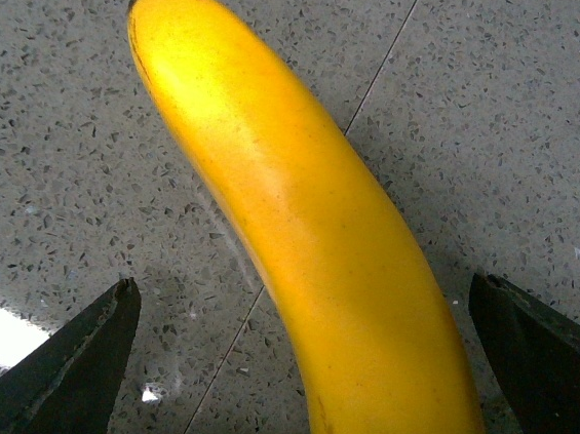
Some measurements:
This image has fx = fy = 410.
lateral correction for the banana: 0.2 cm to the right
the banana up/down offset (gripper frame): 2.2 cm up
